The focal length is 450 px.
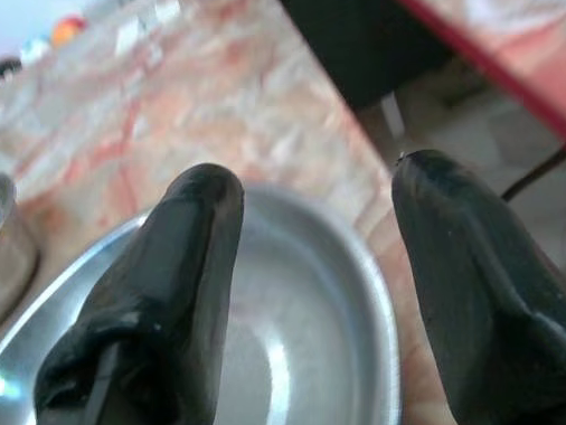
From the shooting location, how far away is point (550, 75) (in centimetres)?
18.9

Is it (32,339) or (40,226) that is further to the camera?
(40,226)

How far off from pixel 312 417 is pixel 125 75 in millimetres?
474

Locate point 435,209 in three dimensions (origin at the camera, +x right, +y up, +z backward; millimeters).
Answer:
(26, 0, -75)

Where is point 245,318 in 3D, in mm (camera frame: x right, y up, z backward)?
(-14, -41, -175)

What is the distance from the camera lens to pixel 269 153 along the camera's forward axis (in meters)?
0.261

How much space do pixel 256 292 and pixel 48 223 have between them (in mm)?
213

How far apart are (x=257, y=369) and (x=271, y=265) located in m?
0.043

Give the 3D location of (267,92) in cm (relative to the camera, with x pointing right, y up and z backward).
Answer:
(-1.0, 8.4, -31.9)

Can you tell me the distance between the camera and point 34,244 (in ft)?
1.009

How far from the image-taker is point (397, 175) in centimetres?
10.3

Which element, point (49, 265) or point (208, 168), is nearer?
point (208, 168)

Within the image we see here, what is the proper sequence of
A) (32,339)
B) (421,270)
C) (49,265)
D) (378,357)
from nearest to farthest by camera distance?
(421,270)
(378,357)
(32,339)
(49,265)

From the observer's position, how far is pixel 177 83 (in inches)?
16.44

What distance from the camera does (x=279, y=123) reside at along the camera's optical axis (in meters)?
0.280

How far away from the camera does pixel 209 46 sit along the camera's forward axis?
0.450 meters

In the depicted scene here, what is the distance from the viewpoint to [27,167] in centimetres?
44.5

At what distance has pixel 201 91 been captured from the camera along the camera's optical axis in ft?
1.233

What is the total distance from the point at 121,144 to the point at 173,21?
29.3cm

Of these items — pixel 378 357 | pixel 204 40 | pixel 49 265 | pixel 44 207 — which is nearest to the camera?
pixel 378 357

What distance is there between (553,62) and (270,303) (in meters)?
0.162

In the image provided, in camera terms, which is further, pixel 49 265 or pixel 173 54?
pixel 173 54
